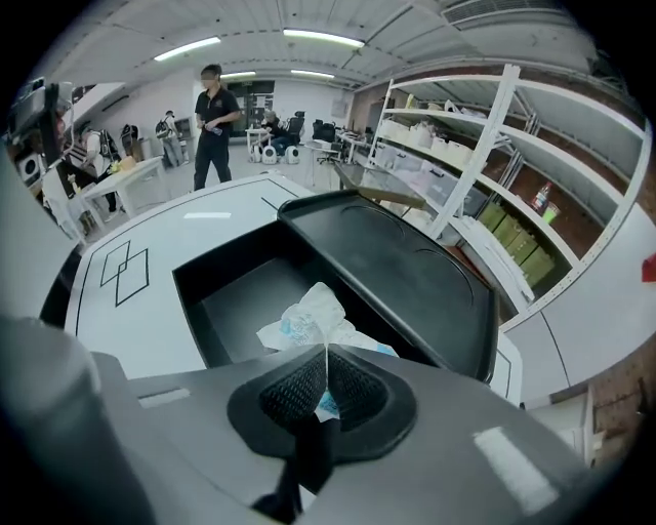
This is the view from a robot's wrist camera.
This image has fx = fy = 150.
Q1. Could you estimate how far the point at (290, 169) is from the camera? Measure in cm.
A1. 286.9 cm or so.

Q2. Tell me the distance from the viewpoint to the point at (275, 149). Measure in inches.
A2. 106.4 in.

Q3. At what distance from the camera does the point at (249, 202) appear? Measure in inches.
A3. Around 12.3 in.

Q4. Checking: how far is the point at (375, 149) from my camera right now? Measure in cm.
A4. Its depth is about 231.4 cm.

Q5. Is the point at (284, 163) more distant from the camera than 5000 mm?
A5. nope

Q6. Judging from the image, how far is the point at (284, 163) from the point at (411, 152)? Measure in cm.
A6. Roughly 269.2 cm.

